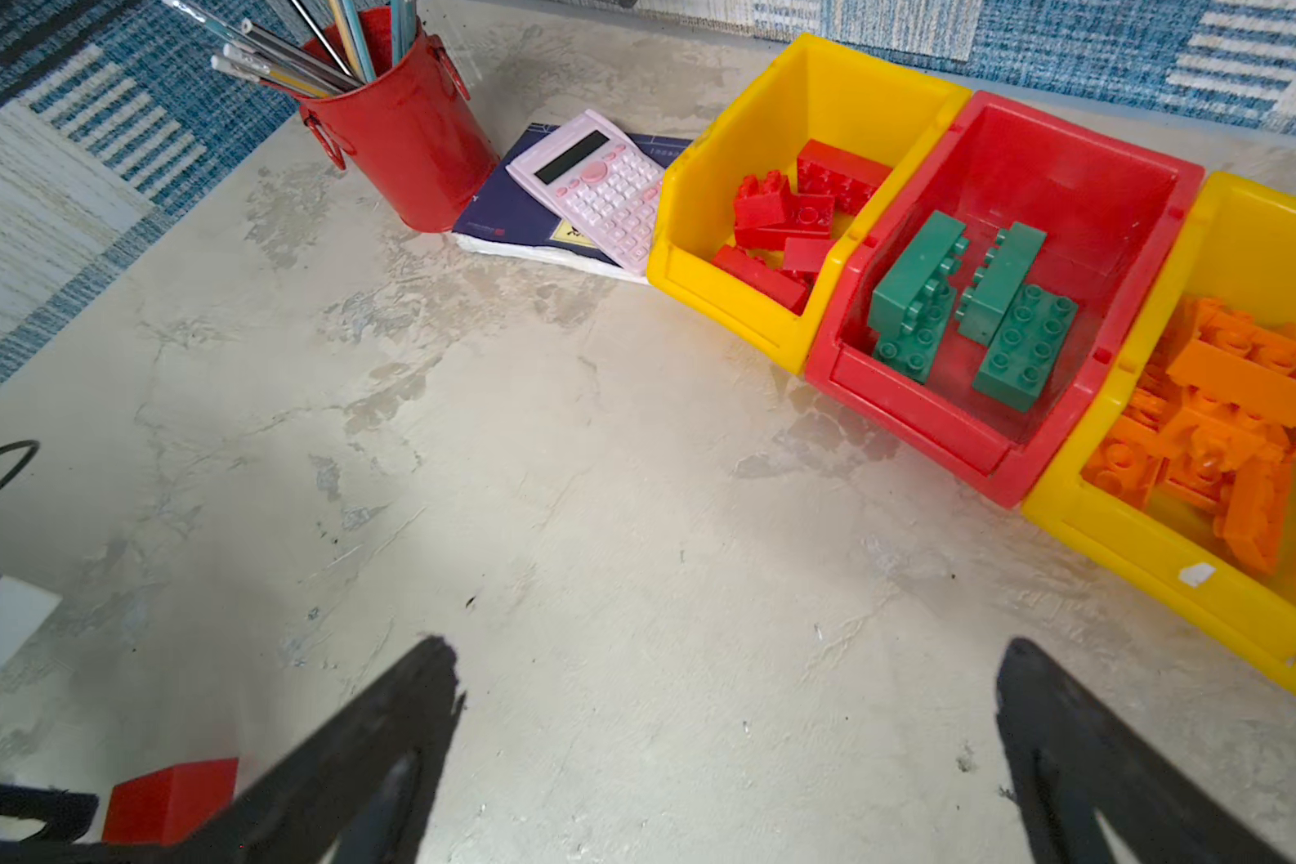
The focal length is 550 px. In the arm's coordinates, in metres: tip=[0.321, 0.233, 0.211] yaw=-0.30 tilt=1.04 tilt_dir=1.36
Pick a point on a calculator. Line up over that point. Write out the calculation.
Calculator: pixel (585, 170)
Where the gripper would land: (779, 720)
Error right in the picture ≈ -0.123 m
Error up in the picture ≈ 0.328 m
Picture right, in the arm's axes = (cos(yaw), sin(yaw)) = (cos(-0.30), sin(-0.30)) = (0.955, -0.296)
Picture up, in the arm's axes = (-sin(yaw), cos(yaw)) = (0.296, 0.955)
Move = error right · picture right + error up · picture up = -0.123 · (0.955, -0.296) + 0.328 · (0.296, 0.955) = (-0.020, 0.350) m
Goal = tip + move = (0.321, 0.233) + (-0.020, 0.350) = (0.301, 0.583) m
Distance to move = √((-0.020)² + 0.350²) = 0.351 m
Lined up before the move (within 0.02 m)? 0.351 ≥ 0.02, so no
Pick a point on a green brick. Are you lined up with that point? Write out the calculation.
Green brick: pixel (1021, 358)
Where the gripper would land: (779, 720)
Error right in the picture ≈ 0.141 m
Error up in the picture ≈ 0.156 m
Picture right, in the arm's axes = (cos(yaw), sin(yaw)) = (cos(-0.30), sin(-0.30)) = (0.955, -0.296)
Picture up, in the arm's axes = (-sin(yaw), cos(yaw)) = (0.296, 0.955)
Move = error right · picture right + error up · picture up = 0.141 · (0.955, -0.296) + 0.156 · (0.296, 0.955) = (0.181, 0.107) m
Goal = tip + move = (0.321, 0.233) + (0.181, 0.107) = (0.502, 0.340) m
Distance to move = √(0.181² + 0.107²) = 0.210 m
Lined up (within 0.02 m)? 0.210 ≥ 0.02, so no
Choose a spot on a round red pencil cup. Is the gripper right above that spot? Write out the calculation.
Round red pencil cup: pixel (400, 126)
Where the gripper would land: (779, 720)
Error right in the picture ≈ -0.231 m
Error up in the picture ≈ 0.321 m
Picture right, in the arm's axes = (cos(yaw), sin(yaw)) = (cos(-0.30), sin(-0.30)) = (0.955, -0.296)
Picture up, in the arm's axes = (-sin(yaw), cos(yaw)) = (0.296, 0.955)
Move = error right · picture right + error up · picture up = -0.231 · (0.955, -0.296) + 0.321 · (0.296, 0.955) = (-0.126, 0.375) m
Goal = tip + move = (0.321, 0.233) + (-0.126, 0.375) = (0.195, 0.608) m
Distance to move = √((-0.126)² + 0.375²) = 0.396 m
Lined up (within 0.02 m)? 0.396 ≥ 0.02, so no
